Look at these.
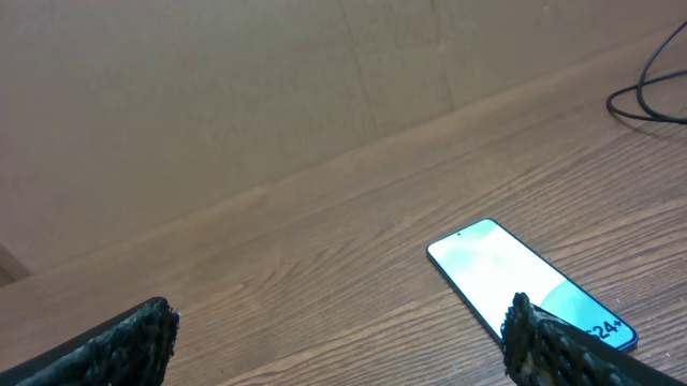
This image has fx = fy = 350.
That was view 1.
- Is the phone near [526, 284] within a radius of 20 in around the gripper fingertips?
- yes
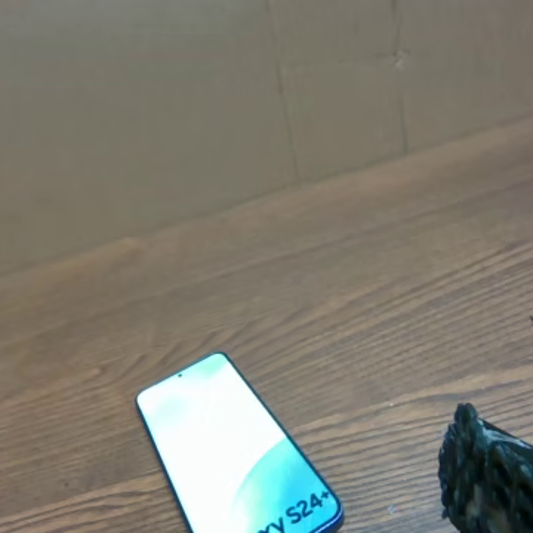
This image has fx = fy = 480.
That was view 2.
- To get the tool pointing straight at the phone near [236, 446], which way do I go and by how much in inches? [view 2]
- right by 0.3 in, then down by 6.0 in
